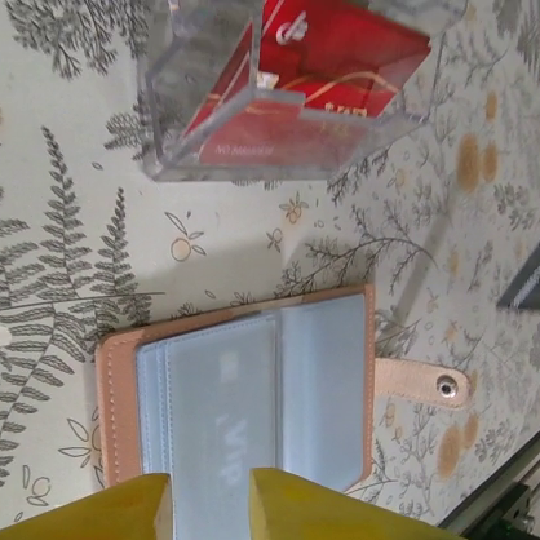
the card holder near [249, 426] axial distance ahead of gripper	84 millimeters
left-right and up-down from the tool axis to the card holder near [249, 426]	Right by 16 millimeters, then down by 52 millimeters
